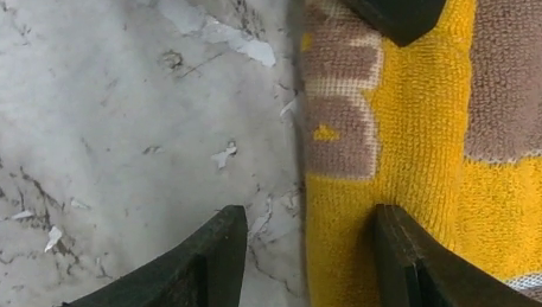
I want to know how far pixel (227, 112) is from the camera. [inches] Tell me briefly. 5.9 inches, roughly.
Less than 2.6 inches from the camera: is that where pixel (428, 132) is? no
Depth of pixel (2, 46) from the viewer, in inches? Tell me briefly. Estimated at 5.4 inches.
What's the range from the camera to pixel (40, 279), in inches? Tell me briefly. 5.8 inches or so.
What's the as-the-crow-flies distance from pixel (121, 185) to pixel (40, 279), in inches? Tell me briefly. I get 1.3 inches.
